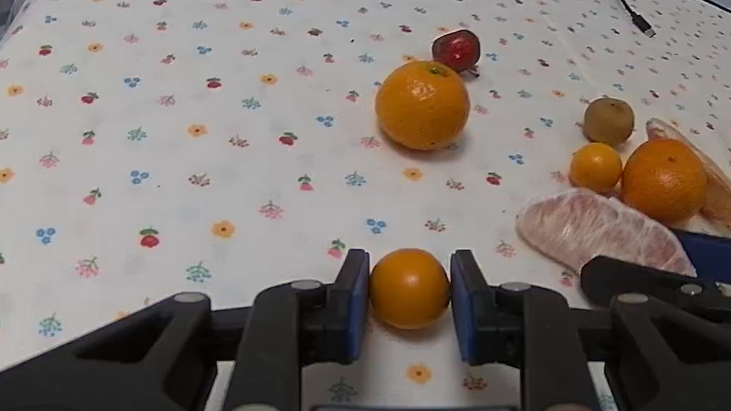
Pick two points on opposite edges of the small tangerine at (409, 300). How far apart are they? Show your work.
Physical span: about 2.4 cm
Edges: (409, 248), (409, 332)
Span in the image = 332 - 248 = 84 px
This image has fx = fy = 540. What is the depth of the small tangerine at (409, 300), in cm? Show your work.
Depth = focal length * physical span / span in the image = 540 * 2.4 / 84 = 15.4 cm
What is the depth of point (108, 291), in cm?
14.2
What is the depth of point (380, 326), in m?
0.164
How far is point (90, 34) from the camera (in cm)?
22.9
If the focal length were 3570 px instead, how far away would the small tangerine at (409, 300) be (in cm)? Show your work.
Depth = focal length * physical span / span in the image = 3570 * 2.4 / 84 = 102.0 cm
